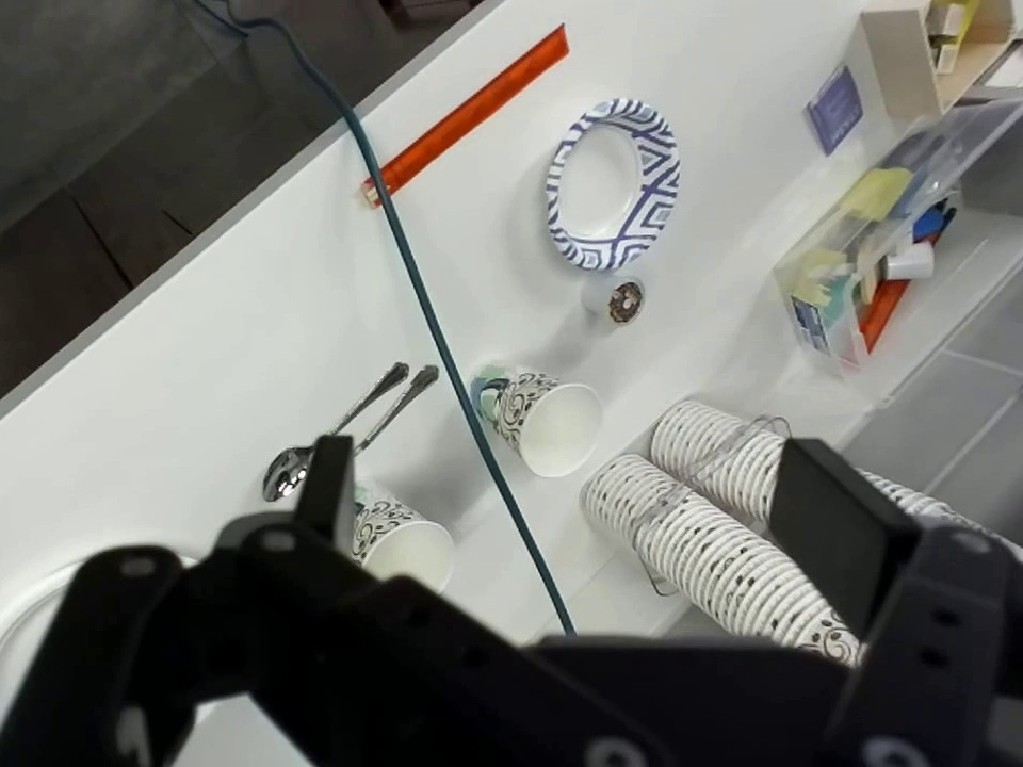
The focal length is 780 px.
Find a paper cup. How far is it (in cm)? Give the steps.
Location: (545, 413)
Opposite edges: (521, 458), (545, 374)
Apparent span = √((545 − 521)² + (458 − 374)²) = 87 px
True span ≈ 7.4 cm
Depth = focal length × true span / apparent span = 780 × 7.4 / 87 = 66.3 cm
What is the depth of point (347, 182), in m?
0.615
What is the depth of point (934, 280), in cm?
94.8
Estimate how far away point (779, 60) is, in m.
0.774
